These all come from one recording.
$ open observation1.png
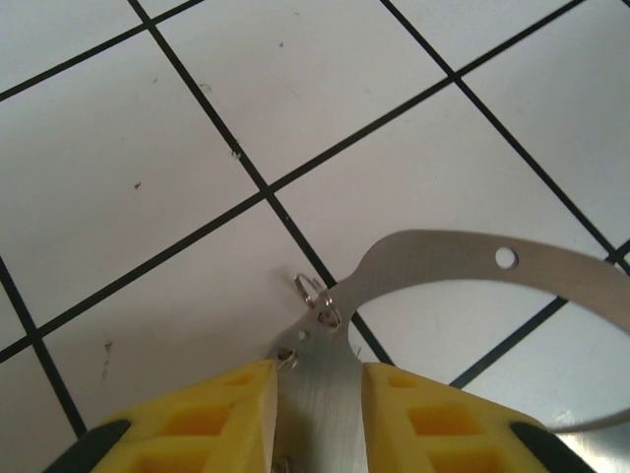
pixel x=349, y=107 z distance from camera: 16.8 centimeters
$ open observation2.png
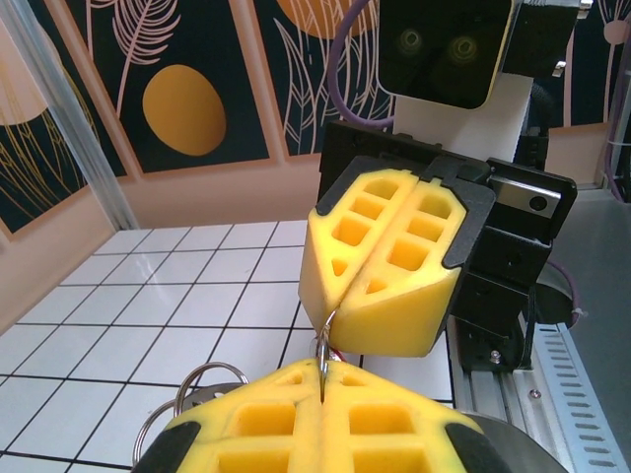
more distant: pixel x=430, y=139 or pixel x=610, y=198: pixel x=610, y=198
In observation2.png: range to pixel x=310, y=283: 12.3 centimeters
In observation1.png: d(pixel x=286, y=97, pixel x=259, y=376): 12.6 centimeters
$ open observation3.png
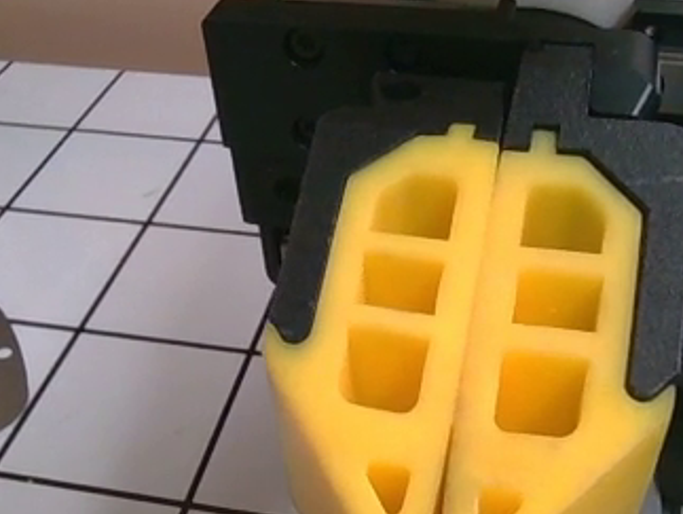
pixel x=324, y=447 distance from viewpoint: 9.6 centimeters
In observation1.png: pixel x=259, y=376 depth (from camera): 8.0 centimeters
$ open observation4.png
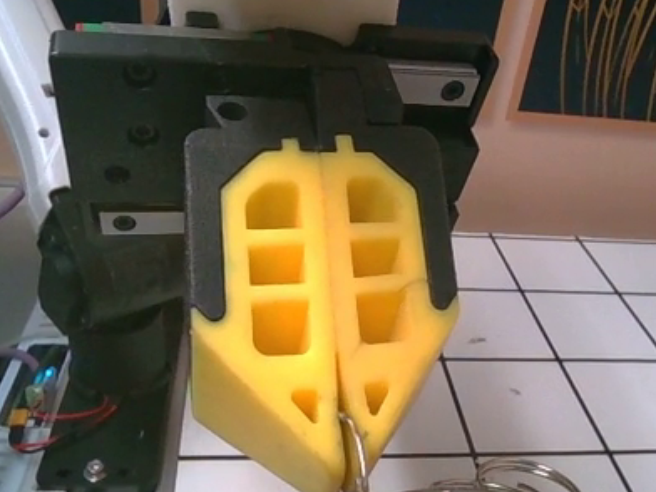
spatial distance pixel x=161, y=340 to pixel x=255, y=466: 10.2 centimeters
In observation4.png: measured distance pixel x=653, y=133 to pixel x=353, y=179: 72.4 centimeters
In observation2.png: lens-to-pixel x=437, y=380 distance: 42.1 centimeters
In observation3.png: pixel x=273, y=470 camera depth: 38.6 centimeters
